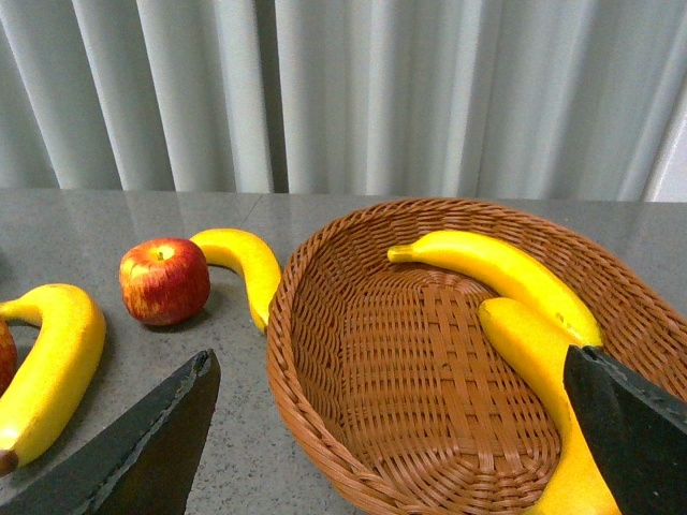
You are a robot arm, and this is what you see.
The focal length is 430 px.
If you covered the half of the photo that doesn't show the basket banana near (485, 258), which half would stay visible, left or right?
(1) right
(2) left
(1) right
Does a rightward nudge carry the basket banana away from the centre or toward the centre of the image?
(1) toward the centre
(2) away from the centre
(2) away from the centre
